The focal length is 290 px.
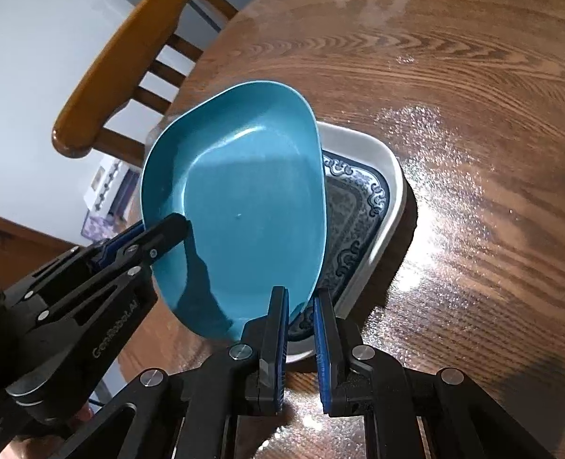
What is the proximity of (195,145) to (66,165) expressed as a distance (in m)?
1.632

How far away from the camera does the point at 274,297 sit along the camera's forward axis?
10.8 centimetres

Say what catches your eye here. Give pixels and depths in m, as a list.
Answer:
- white rectangular dish (368, 200): 0.164 m
- table (515, 134): 0.129 m

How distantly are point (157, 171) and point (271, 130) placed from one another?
0.252 feet

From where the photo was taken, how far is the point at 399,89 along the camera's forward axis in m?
0.182

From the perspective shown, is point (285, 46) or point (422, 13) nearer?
point (422, 13)

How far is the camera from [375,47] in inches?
8.06

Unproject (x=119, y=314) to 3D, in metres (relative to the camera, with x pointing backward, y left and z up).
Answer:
(-0.097, 0.064, -0.033)

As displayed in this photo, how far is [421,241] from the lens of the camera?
0.148m

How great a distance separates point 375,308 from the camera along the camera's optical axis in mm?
152

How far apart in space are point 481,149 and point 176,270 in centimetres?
19.6

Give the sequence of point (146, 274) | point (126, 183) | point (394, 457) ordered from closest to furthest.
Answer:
point (394, 457), point (146, 274), point (126, 183)

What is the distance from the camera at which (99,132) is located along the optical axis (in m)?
0.357

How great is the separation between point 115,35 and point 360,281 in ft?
1.751

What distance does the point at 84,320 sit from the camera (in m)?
0.093

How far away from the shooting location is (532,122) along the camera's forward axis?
123 millimetres

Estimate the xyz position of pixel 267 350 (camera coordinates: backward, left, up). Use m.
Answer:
(-0.081, 0.005, -0.035)
